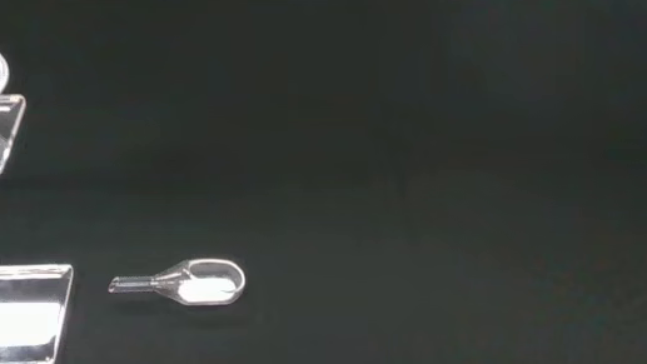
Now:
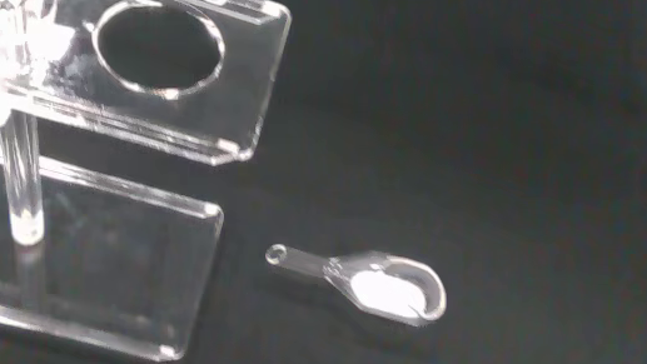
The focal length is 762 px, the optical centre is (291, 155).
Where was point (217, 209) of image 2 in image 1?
[68, 267]
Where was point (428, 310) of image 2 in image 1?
[236, 290]
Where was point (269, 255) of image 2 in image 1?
[110, 287]
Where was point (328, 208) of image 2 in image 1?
[155, 246]
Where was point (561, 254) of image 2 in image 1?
[336, 229]
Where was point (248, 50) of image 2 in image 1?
[0, 122]
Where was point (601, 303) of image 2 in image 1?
[370, 252]
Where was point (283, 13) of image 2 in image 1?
[21, 99]
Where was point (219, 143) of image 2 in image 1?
out of view
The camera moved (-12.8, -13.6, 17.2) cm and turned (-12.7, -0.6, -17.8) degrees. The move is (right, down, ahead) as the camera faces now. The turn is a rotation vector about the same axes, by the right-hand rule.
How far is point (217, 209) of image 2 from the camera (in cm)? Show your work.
In image 1: (68, 267)
Lens distortion: small
With the camera's turn undone = (68, 267) rotated by (12.7, 0.6, 17.8) degrees = (79, 28)
Shift in y = 28 - 209 = -181 px
Pixels from centre = 28 - 155 = -127 px
Depth = (focal length * move down - pixels from centre * move ahead) / shift = (762 * (-13.6) - (-127) * 17.2) / (-181) = (-10363.2 - (-2184.4)) / (-181) = -8178.8 / (-181) = 45.2 cm
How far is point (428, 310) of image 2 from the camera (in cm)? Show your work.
In image 1: (236, 290)
Lens distortion: small
With the camera's turn undone = (236, 290) rotated by (12.7, 0.6, 17.8) degrees = (232, 101)
Shift in y = 101 - 310 = -209 px
Pixels from centre = 101 - 155 = -54 px
Depth = (focal length * move down - pixels from centre * move ahead) / shift = (762 * (-13.6) - (-54) * 17.2) / (-209) = (-10363.2 - (-928.8)) / (-209) = -9434.4 / (-209) = 45.1 cm
